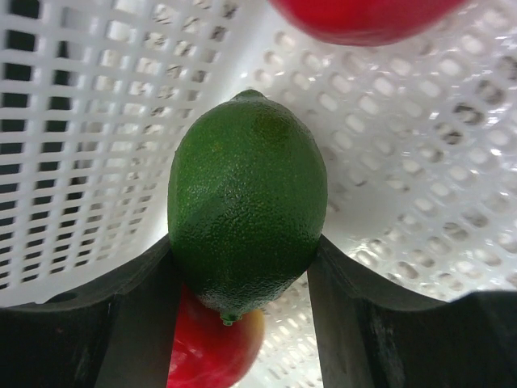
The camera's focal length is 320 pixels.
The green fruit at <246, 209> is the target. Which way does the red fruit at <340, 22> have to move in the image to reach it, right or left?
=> Left.
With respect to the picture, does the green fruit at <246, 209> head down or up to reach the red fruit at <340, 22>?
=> Up.
